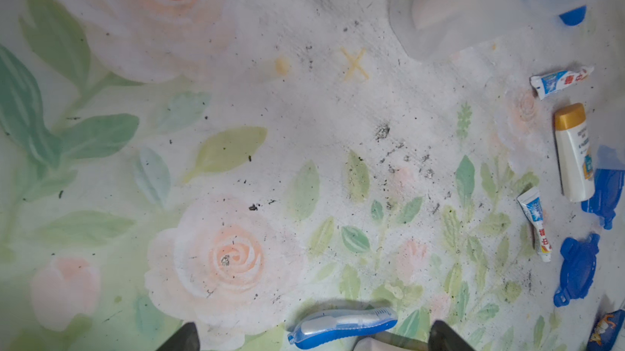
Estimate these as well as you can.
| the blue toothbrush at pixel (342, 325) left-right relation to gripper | right |
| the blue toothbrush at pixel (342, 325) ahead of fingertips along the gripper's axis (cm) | 9 |
